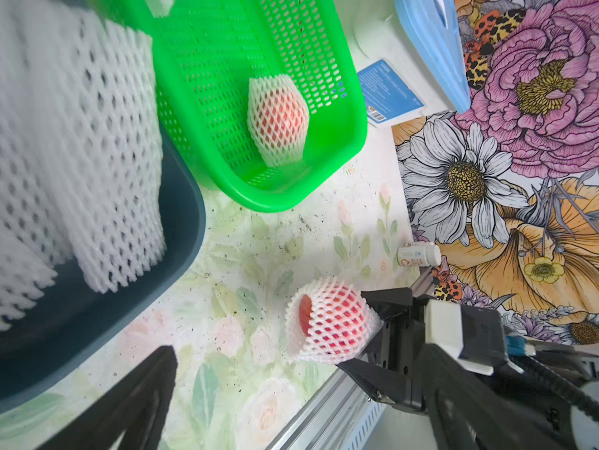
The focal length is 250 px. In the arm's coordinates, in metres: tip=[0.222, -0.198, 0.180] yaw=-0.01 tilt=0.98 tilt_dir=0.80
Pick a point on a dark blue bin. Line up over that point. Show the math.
Dark blue bin: at (75, 319)
Spot straight below the gripper: (153, 308)
Gap right in the image ≈ -0.051 m
Gap up in the image ≈ -0.001 m
Image right, in the arm's axes = (cos(yaw), sin(yaw)) = (cos(-0.01), sin(-0.01)) = (1.000, -0.010)
Image up, in the arm's axes = (-sin(yaw), cos(yaw)) = (0.010, 1.000)
Move = gap right * image right + gap up * image up = -0.051 * (1.000, -0.010) + (-0.001) * (0.010, 1.000) = (-0.051, 0.000) m
Goal = tip + move = (0.222, -0.198) + (-0.051, 0.000) = (0.171, -0.198) m
Length of the move = sqrt((-0.051)^2 + 0.000^2) = 0.051 m
Lined up to begin with (within 0.02 m)? 0.051 >= 0.02, so no
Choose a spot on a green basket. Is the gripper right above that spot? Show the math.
Green basket: at (222, 42)
Spot straight below the gripper: (153, 308)
Gap right in the image ≈ 0.052 m
Gap up in the image ≈ 0.283 m
Image right, in the arm's axes = (cos(yaw), sin(yaw)) = (cos(-0.01), sin(-0.01)) = (1.000, -0.010)
Image up, in the arm's axes = (-sin(yaw), cos(yaw)) = (0.010, 1.000)
Move = gap right * image right + gap up * image up = 0.052 * (1.000, -0.010) + 0.283 * (0.010, 1.000) = (0.055, 0.282) m
Goal = tip + move = (0.222, -0.198) + (0.055, 0.282) = (0.277, 0.084) m
Length of the move = sqrt(0.055^2 + 0.282^2) = 0.287 m
Lined up (within 0.02 m)? 0.287 >= 0.02, so no
